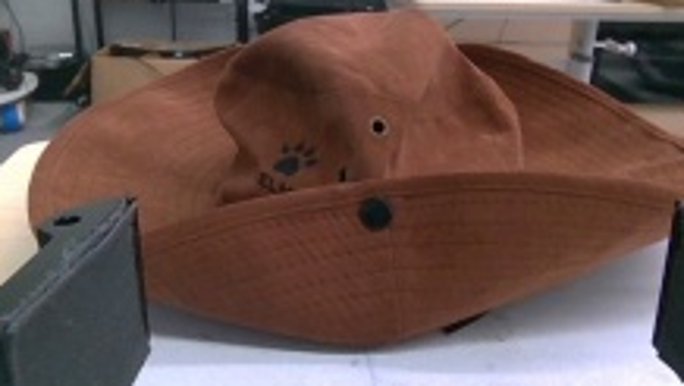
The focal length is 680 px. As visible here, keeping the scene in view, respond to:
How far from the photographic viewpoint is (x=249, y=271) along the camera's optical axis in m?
0.26

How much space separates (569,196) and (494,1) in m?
1.48

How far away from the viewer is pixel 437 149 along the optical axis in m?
0.32

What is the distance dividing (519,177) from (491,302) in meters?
0.05

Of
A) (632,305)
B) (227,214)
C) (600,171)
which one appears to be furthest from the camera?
(600,171)

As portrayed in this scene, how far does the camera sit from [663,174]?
381 millimetres

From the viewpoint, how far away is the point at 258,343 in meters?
0.29

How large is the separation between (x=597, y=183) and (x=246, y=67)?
0.17m

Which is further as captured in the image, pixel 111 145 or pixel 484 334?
pixel 111 145

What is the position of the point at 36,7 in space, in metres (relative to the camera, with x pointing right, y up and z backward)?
(-1.422, 0.860, -3.155)

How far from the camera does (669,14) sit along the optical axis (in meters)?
1.59

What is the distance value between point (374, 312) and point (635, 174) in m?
0.21

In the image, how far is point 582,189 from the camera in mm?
251

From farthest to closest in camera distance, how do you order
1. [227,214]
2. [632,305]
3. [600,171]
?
[600,171], [632,305], [227,214]

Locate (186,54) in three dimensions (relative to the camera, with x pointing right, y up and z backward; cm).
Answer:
(-61.3, 54.4, -269.2)

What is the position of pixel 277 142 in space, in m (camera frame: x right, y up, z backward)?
(-0.029, 0.022, -0.306)

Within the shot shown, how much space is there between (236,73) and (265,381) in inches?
6.02

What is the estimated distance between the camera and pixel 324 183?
27.9 centimetres

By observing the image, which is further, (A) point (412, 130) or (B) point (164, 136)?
(B) point (164, 136)

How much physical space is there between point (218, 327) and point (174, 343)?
0.02 meters

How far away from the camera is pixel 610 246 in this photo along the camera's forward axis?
26.4cm

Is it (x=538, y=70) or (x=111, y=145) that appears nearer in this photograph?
(x=111, y=145)

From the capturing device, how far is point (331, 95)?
0.28 metres
